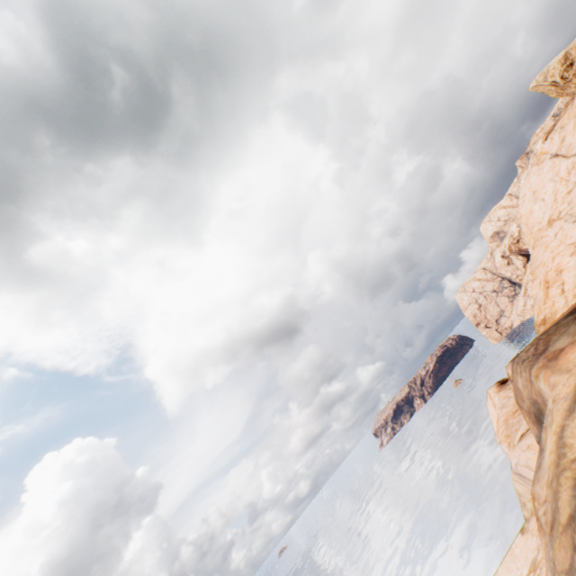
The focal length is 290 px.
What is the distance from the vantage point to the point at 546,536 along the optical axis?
611 centimetres

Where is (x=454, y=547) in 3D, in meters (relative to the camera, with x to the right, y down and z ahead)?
(30.85, 47.98, 53.22)

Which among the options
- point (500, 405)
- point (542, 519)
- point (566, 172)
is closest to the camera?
point (542, 519)

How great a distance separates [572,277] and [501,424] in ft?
39.8

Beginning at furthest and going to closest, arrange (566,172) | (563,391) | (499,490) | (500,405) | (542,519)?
(499,490), (500,405), (566,172), (563,391), (542,519)

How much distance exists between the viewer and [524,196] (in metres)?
18.2

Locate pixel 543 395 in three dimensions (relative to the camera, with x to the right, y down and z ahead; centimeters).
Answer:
(755, 318, 852)

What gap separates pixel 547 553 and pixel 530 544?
365 inches

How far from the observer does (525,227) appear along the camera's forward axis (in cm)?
1766

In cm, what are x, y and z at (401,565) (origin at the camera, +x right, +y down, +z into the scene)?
(2572, 6272, 6506)

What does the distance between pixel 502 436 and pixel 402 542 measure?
3044 inches

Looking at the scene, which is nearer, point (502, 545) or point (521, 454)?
point (521, 454)

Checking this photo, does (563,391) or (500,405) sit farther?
(500,405)

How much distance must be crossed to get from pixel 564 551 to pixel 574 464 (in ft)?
5.31

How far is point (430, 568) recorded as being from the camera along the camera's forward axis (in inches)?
2169

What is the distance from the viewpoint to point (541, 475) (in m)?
7.11

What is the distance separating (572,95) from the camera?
237 feet

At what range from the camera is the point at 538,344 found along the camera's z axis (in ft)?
32.3

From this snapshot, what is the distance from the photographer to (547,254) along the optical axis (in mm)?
15656

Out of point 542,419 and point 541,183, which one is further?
point 541,183

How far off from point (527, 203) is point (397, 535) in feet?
316

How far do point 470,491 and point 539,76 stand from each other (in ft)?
327

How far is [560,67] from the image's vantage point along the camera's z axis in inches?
2574
